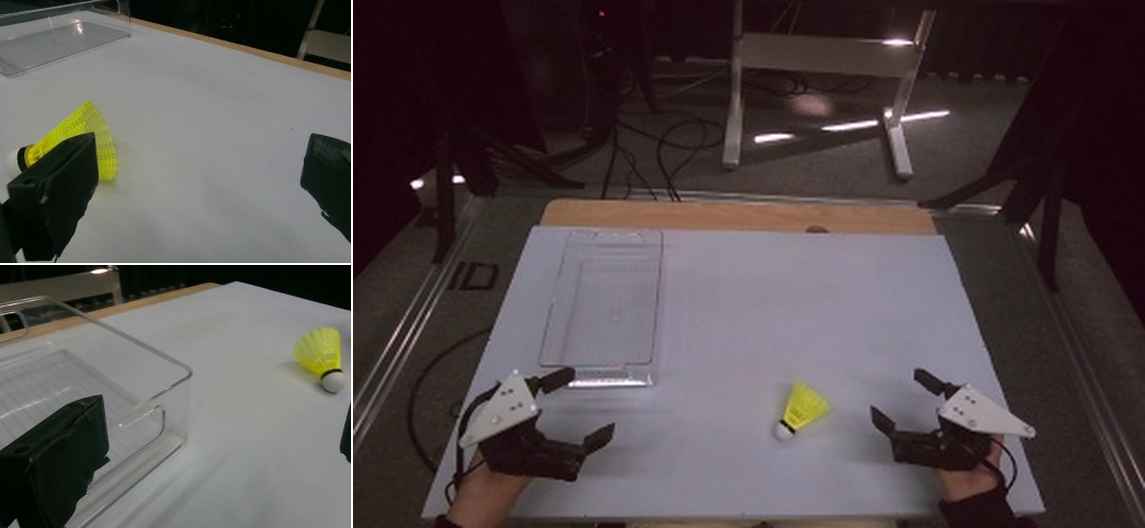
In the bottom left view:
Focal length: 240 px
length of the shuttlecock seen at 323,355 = 7.7 cm
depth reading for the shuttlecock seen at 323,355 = 30.7 cm
